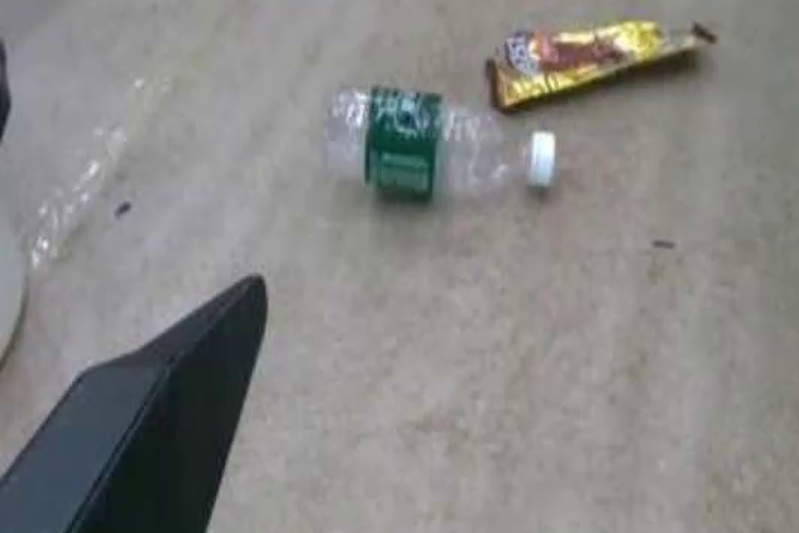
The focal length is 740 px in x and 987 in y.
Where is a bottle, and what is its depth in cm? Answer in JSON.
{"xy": [407, 143], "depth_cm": 54.9}
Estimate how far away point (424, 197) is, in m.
0.591
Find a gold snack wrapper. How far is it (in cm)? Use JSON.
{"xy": [536, 63], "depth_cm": 66.5}
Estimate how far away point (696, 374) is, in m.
0.485
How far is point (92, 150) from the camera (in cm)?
63.5
